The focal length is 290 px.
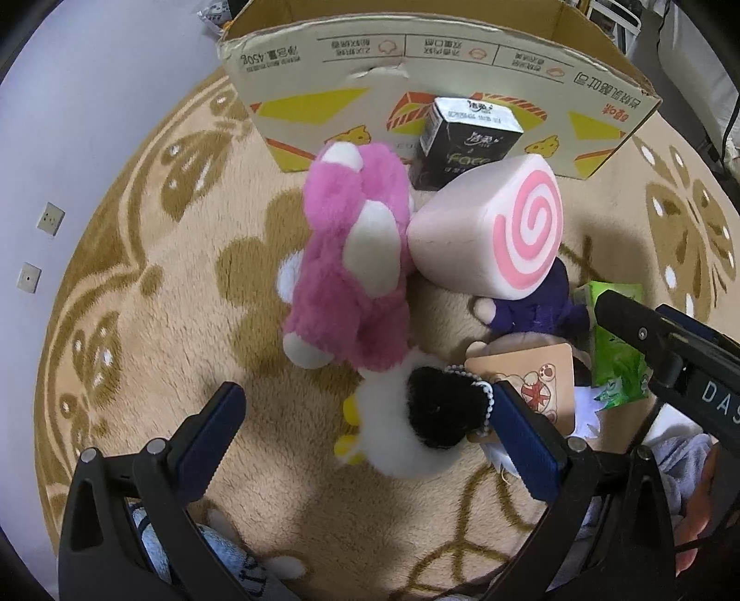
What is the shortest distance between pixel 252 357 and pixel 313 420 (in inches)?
1.87

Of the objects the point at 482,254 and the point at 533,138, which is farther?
the point at 533,138

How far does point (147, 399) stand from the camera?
14.4 cm

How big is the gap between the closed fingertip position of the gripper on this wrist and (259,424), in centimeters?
6.8

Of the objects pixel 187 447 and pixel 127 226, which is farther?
pixel 127 226

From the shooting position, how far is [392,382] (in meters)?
0.111

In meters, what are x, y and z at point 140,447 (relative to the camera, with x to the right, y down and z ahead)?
(-0.162, 0.105, 0.137)

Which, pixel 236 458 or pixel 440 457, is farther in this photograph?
pixel 236 458

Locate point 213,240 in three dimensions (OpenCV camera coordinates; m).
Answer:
(-0.101, -0.041, 0.167)

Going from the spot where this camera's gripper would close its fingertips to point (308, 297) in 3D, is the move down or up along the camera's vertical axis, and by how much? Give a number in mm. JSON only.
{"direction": "up", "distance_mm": 36}

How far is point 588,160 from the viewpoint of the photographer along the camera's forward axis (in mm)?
142

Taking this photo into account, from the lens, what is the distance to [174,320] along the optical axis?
0.507 ft

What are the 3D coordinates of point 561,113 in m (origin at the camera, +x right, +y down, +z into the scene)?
(0.111, -0.108, 0.107)

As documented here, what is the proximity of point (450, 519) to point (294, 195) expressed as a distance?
8.78 inches

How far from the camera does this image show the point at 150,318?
15.5cm

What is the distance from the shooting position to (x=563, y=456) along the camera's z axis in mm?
56

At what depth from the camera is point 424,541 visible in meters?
0.121

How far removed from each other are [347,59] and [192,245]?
0.495ft

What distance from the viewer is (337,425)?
13.9 centimetres

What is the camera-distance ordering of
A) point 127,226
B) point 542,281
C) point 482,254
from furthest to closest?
point 127,226 > point 542,281 > point 482,254

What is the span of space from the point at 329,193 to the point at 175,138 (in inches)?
9.69

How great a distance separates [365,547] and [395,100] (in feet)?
0.811

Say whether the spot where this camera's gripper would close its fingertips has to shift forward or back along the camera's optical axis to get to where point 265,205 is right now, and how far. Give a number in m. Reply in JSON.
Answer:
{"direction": "forward", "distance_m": 0.042}

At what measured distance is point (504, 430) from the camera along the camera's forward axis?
0.280 ft

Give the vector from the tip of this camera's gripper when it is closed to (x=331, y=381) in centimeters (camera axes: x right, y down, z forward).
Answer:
(-1.8, 0.6, 1.4)

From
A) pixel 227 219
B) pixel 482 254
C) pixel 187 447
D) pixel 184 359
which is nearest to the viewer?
pixel 187 447

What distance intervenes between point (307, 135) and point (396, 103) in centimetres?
5.4
